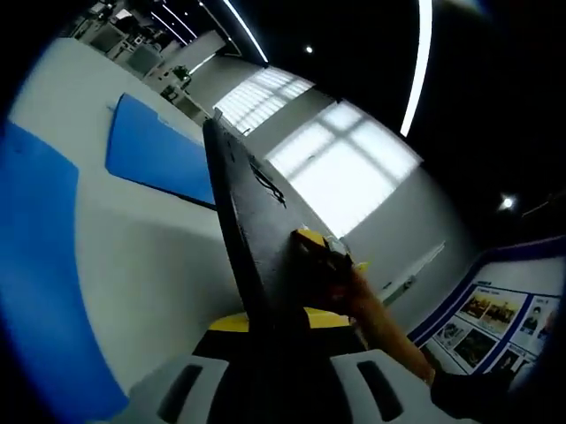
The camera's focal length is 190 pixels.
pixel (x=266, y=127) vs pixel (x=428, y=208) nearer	Pixel (x=428, y=208).
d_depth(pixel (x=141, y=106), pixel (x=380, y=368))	18 centimeters.
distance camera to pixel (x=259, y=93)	334 centimeters.
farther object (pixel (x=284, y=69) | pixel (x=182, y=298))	Pixel (x=284, y=69).
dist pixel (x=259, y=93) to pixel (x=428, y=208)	388 centimeters.
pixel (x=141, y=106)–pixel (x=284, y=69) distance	455 centimeters.
